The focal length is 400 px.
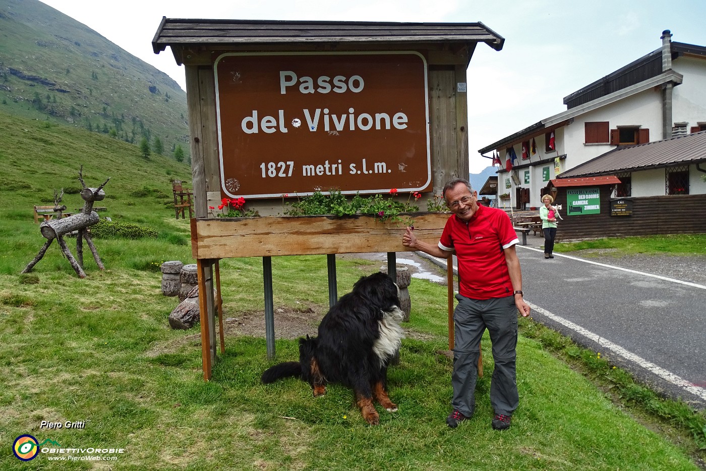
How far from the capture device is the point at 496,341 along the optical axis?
345 cm

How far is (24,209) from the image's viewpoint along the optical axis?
2286 centimetres

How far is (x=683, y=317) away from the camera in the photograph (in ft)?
20.0

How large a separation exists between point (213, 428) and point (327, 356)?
112cm

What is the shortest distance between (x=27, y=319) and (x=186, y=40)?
442 centimetres

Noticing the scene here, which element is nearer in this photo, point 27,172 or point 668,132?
point 668,132

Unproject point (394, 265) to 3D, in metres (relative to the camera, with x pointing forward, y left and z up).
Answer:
(4.90, -0.51, -0.36)

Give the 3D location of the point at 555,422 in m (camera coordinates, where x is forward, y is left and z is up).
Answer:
(3.37, -1.70, -1.57)

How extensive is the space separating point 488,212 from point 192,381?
330 cm

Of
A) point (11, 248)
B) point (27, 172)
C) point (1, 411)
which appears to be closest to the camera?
point (1, 411)

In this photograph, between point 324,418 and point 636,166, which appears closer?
point 324,418

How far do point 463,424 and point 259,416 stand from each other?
1725 millimetres

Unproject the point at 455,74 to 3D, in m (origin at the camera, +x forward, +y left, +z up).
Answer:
(4.42, -1.12, 1.77)

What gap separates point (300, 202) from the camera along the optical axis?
4152 mm

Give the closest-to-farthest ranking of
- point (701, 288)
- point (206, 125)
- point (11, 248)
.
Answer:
1. point (206, 125)
2. point (701, 288)
3. point (11, 248)

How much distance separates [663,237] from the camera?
1565 centimetres

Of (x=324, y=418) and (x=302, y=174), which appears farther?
(x=302, y=174)

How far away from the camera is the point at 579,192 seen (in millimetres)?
16203

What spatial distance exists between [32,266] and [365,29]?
25.1 ft

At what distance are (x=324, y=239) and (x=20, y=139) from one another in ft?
209

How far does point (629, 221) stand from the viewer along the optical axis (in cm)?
1622

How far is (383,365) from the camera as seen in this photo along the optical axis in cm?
370

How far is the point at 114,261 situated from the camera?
31.8ft
